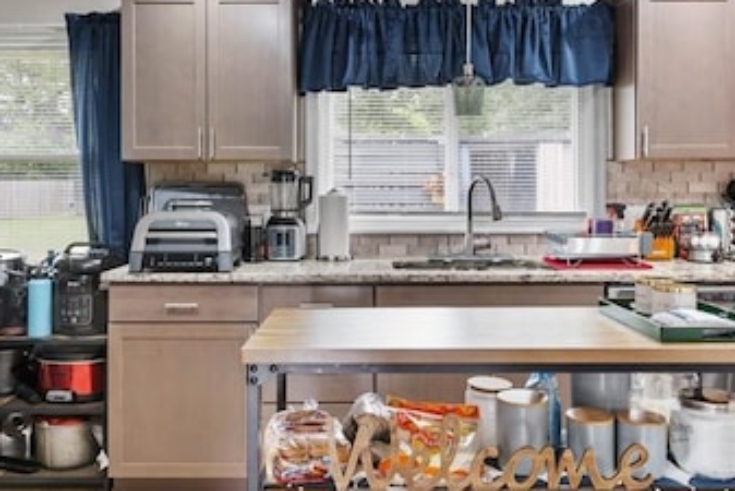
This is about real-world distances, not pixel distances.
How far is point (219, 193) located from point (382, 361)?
2.49 m

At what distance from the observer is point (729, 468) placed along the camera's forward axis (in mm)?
1529

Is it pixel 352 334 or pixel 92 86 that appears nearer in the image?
pixel 352 334

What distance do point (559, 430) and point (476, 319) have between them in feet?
1.07

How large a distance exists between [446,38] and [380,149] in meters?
0.63

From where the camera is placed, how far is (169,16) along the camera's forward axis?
141 inches

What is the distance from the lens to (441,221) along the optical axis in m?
3.96

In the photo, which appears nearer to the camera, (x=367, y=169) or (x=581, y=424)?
(x=581, y=424)

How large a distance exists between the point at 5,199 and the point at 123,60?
110 centimetres

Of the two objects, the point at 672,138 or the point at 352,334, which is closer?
the point at 352,334

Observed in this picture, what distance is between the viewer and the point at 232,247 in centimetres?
347

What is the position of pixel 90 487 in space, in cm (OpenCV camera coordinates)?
(-121, 106, 343)

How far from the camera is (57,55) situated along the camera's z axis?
401 cm

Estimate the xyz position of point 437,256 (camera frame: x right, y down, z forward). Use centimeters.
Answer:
(34, 5, 389)

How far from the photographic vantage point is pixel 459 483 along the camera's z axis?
148 centimetres

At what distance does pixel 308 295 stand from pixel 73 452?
4.26ft

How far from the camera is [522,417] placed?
154 centimetres

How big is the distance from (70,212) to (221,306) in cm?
130

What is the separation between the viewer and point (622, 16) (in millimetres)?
3752

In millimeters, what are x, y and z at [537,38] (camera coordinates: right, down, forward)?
(820, -1000, 3816)

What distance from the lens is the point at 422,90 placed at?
397 centimetres
